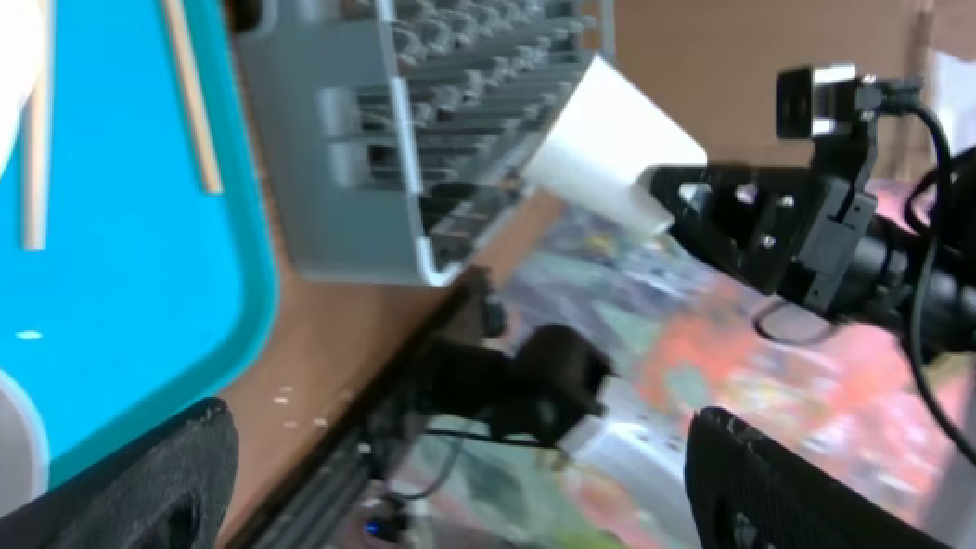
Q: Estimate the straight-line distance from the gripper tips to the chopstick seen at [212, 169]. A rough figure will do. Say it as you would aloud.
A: Twenty-eight centimetres
